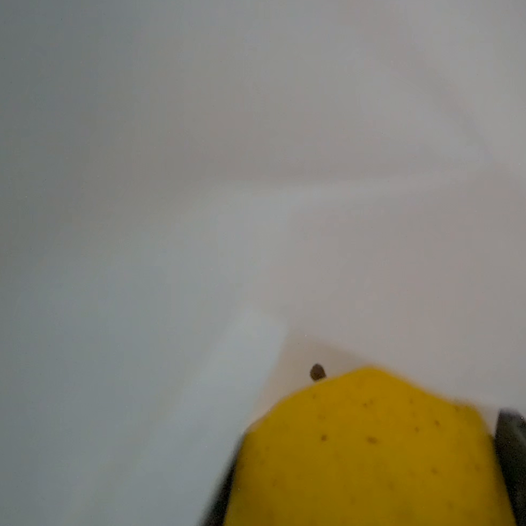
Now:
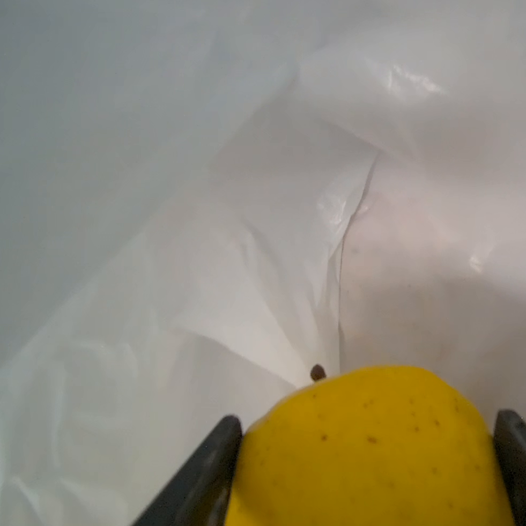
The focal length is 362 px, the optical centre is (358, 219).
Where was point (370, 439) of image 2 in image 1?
moved
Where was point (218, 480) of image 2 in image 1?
on the gripper
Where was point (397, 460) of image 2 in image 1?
moved
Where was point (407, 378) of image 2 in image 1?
moved
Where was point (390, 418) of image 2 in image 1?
moved
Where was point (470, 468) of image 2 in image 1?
on the gripper
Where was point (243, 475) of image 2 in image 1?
on the gripper
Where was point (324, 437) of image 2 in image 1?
moved
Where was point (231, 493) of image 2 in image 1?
on the gripper
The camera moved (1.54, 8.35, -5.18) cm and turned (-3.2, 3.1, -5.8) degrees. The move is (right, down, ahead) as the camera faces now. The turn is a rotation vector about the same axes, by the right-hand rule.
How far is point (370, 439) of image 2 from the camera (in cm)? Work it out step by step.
Match in image 1: it moved, so can't triangulate
Depth: about 7.8 cm
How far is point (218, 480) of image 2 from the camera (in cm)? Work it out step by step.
Match in image 1: it moves with the camera, so can't triangulate
Depth: about 7.8 cm
